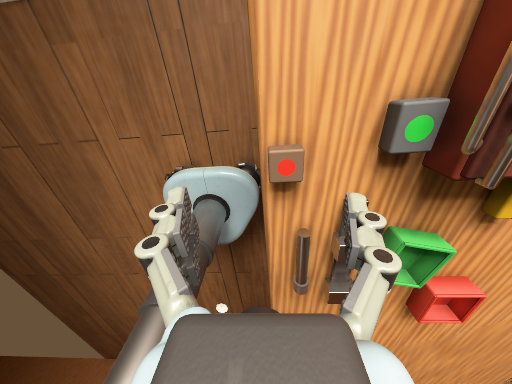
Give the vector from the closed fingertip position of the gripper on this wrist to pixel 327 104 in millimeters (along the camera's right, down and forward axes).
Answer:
(82, -122, 85)

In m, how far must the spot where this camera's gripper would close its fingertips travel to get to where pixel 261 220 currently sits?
1.182

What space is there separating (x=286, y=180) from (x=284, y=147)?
1.77 inches

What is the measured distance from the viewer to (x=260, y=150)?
0.884 feet

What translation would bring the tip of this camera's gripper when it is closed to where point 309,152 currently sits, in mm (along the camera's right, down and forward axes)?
(68, -68, 116)

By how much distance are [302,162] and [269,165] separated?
4.4cm

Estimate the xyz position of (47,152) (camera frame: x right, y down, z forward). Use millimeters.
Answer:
(-1289, -244, 1127)

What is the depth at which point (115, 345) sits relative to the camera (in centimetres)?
249.5

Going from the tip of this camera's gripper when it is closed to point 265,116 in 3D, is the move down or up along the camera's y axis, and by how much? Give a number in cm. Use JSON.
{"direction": "up", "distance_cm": 11.1}

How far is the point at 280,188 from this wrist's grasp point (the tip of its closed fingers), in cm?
15.1

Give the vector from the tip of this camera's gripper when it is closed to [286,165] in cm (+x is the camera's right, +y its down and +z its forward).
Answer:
(3.2, -4.7, 9.7)

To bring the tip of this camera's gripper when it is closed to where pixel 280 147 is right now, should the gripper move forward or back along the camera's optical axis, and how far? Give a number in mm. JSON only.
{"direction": "forward", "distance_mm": 99}

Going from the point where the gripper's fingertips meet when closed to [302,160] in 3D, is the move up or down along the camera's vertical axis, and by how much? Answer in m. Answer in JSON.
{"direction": "up", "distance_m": 0.053}

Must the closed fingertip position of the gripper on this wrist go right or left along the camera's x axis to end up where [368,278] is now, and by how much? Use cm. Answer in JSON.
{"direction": "right", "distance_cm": 3.9}

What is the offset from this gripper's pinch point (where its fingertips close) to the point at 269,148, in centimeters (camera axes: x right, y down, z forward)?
(1.0, -7.0, 10.1)

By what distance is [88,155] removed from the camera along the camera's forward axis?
112.4 centimetres

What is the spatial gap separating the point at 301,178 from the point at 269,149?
0.195 ft

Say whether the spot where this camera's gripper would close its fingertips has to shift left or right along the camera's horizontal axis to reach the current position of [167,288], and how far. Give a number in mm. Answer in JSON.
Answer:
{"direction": "left", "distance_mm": 40}

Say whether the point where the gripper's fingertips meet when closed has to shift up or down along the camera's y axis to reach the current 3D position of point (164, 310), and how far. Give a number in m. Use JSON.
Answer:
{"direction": "down", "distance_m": 0.030}

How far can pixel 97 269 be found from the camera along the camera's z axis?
1.682m
